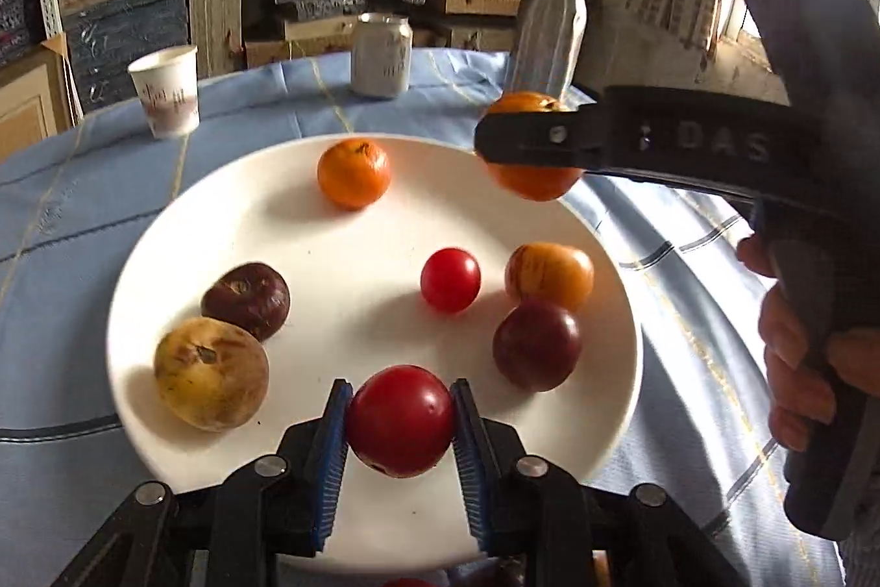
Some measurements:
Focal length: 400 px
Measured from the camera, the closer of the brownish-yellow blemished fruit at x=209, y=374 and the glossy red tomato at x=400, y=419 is the glossy red tomato.
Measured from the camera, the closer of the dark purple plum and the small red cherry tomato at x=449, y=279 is the dark purple plum.
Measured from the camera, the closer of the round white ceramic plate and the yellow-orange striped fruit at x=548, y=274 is the round white ceramic plate.
